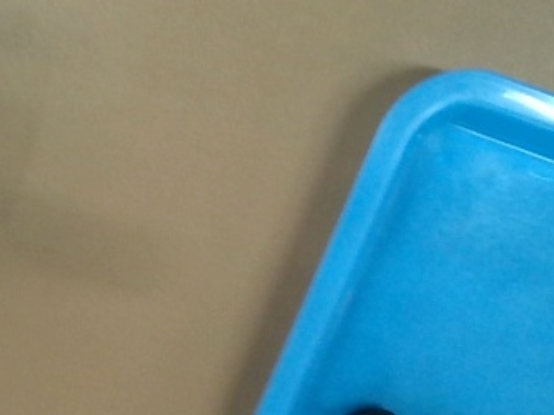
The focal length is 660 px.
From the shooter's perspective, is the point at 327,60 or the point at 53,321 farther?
the point at 53,321

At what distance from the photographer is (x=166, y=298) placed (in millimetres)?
342

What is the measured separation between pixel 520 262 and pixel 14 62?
0.264 metres

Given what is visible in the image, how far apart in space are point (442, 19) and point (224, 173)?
11.9 centimetres

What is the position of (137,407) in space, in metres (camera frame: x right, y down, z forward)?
(-0.077, 0.111, 0.354)

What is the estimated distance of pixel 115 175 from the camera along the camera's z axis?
33.0 cm

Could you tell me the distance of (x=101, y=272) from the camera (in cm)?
33.9

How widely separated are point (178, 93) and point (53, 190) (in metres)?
0.081

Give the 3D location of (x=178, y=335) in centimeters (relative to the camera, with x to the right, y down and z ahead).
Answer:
(-5.2, 6.8, 34.6)

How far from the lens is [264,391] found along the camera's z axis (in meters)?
0.351

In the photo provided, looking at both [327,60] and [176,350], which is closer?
[327,60]

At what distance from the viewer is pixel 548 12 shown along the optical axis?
0.318 meters

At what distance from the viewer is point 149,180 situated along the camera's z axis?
1.085 feet

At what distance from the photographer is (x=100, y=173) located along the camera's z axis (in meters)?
0.330

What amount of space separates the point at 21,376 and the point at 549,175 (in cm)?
28.9

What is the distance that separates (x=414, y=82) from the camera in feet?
1.058
